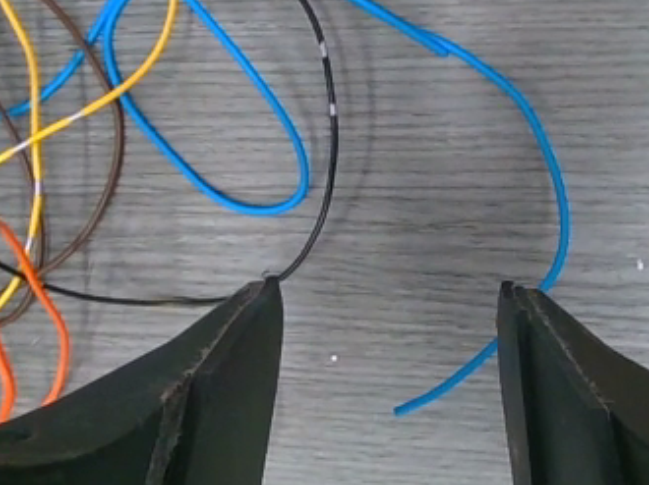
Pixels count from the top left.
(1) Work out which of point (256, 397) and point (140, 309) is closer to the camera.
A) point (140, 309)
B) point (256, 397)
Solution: B
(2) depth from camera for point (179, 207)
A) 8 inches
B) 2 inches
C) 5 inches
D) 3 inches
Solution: A
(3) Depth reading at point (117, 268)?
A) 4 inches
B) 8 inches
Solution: B
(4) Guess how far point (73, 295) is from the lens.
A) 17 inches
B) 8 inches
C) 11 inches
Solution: B
